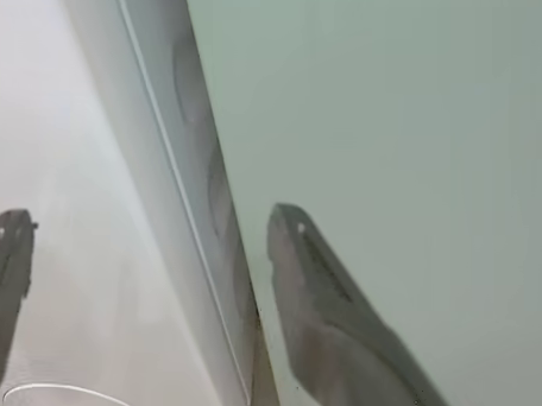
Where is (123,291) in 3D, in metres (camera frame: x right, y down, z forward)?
(-0.076, 0.047, 0.299)

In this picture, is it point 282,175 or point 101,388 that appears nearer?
point 282,175

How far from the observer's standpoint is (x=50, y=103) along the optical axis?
0.208 metres

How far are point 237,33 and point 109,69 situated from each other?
0.049 metres

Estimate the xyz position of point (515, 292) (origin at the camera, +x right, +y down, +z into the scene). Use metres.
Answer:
(0.108, 0.039, 0.297)

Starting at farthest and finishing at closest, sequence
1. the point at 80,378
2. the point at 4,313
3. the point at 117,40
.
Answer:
the point at 80,378 > the point at 117,40 > the point at 4,313

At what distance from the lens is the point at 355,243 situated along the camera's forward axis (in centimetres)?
27.4

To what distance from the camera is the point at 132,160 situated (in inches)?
9.26

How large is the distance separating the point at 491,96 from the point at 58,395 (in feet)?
1.077

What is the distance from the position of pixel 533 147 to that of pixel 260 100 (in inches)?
3.95

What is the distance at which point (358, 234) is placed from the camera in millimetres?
270

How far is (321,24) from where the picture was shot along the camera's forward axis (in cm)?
19.4

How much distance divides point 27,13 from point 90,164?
0.072 metres

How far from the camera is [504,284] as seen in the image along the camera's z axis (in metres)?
0.293

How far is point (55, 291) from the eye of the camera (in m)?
0.301

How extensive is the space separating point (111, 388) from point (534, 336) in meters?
0.243

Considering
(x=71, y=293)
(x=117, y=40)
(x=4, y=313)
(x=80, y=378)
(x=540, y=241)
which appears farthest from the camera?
(x=80, y=378)

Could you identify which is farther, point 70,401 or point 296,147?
point 70,401

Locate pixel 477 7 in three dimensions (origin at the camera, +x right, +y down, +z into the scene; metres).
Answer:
(0.064, -0.061, 0.192)

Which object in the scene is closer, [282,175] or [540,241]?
[282,175]

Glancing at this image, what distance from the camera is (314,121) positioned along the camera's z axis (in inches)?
8.80

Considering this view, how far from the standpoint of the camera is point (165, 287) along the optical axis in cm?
29.6

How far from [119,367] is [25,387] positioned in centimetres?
8.3
